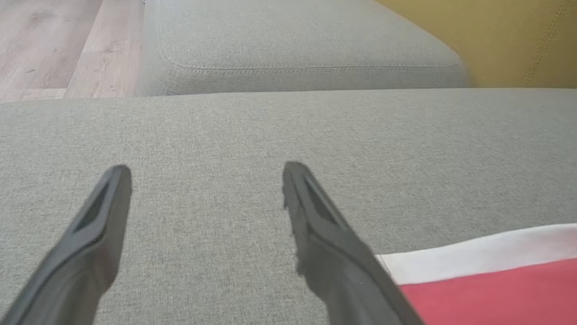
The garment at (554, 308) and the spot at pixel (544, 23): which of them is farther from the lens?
The spot at pixel (544, 23)
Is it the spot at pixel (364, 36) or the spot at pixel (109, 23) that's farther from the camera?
The spot at pixel (109, 23)
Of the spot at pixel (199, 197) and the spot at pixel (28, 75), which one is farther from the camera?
The spot at pixel (28, 75)
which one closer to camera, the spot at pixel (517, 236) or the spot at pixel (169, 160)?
The spot at pixel (517, 236)
